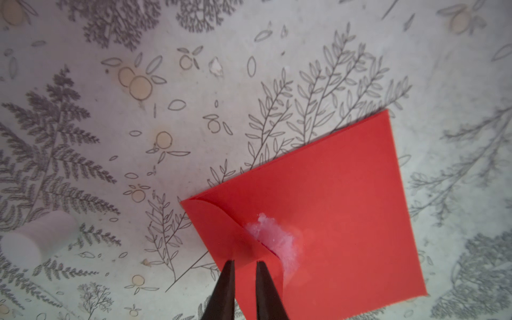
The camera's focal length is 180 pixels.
> how far sideways is the red envelope from the tool tip
(in centimetres) Write numbers in words.
Four centimetres right.
> Where is the red envelope vertically relative to where my hand is pointing, in the wrist camera image, in centimetres? Write numbers in words.
Four centimetres up.
> In the hand cam, gripper up or down to aim squarely at the small white glue crumb seen at x=265, y=230?
Up.
> Along the approach axis only, how far from the fingertips to the red envelope, in centimetres? Write numbers in words.
One centimetre.
